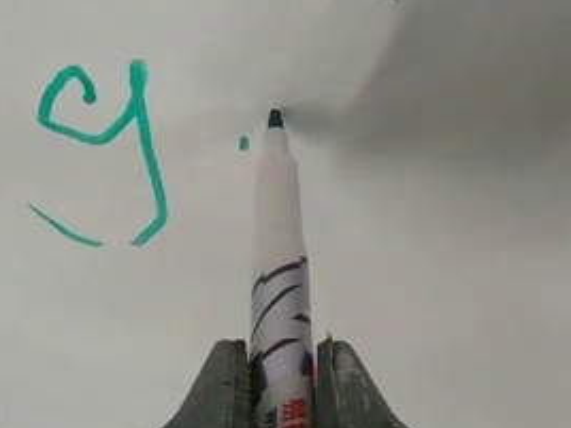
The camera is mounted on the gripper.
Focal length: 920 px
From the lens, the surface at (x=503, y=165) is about 183 millimeters away.
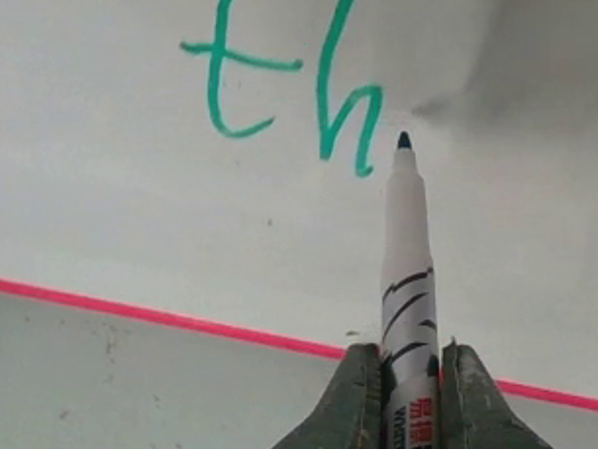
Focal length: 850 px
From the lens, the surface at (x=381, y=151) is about 197 millimeters away.
